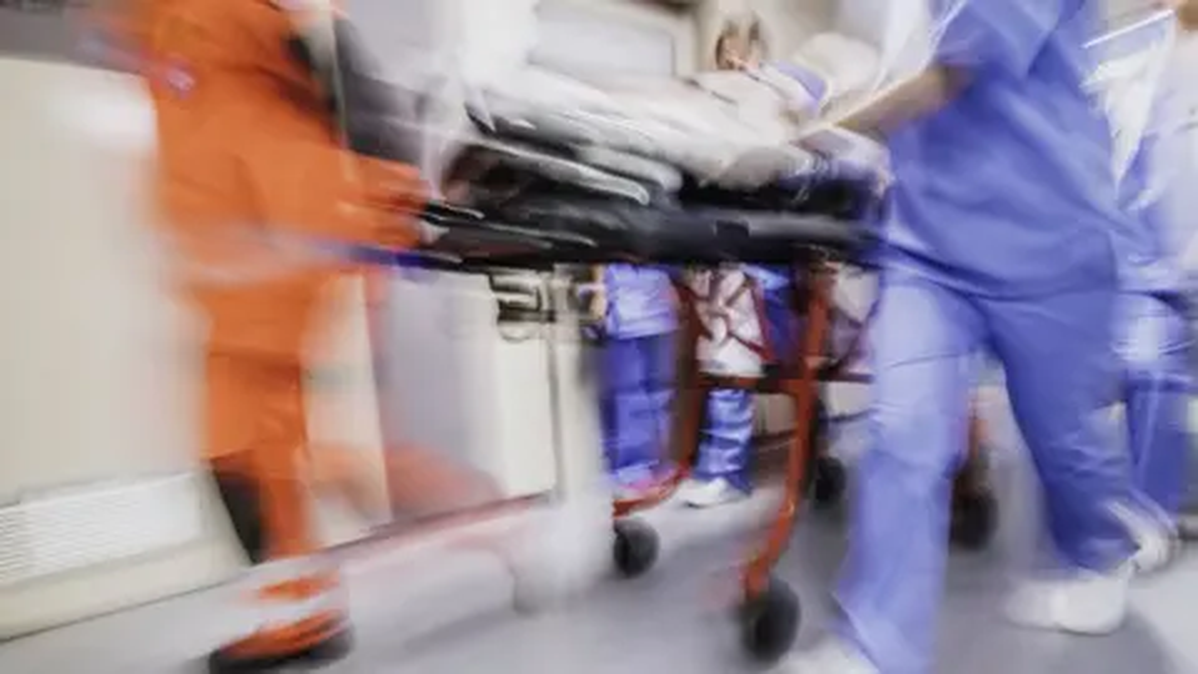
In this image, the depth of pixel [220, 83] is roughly 289 centimeters.
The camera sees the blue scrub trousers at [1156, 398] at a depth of 382 centimeters.
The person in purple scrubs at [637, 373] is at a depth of 464 centimeters.
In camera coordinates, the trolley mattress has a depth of 305 centimeters.
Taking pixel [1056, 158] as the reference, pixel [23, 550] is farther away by 75 centimeters.
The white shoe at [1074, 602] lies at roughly 326 centimeters from the camera.
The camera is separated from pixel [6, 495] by 361 centimeters.
